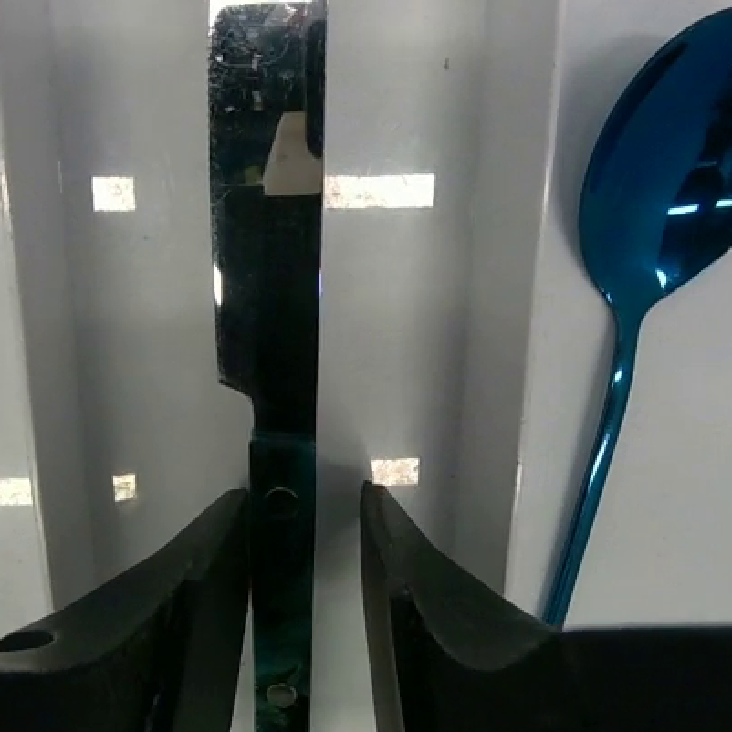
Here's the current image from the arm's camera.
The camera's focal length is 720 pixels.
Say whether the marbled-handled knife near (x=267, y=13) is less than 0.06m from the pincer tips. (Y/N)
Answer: N
